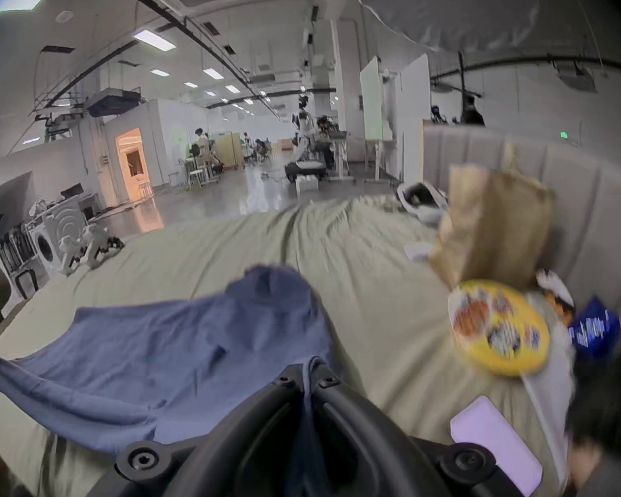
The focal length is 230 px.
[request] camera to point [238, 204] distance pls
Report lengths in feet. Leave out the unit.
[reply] 10.9
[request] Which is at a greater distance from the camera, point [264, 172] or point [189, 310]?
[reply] point [264, 172]
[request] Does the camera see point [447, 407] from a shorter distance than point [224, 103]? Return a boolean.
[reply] true
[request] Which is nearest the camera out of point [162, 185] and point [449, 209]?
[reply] point [449, 209]
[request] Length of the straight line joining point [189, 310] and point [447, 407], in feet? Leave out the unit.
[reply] 1.5
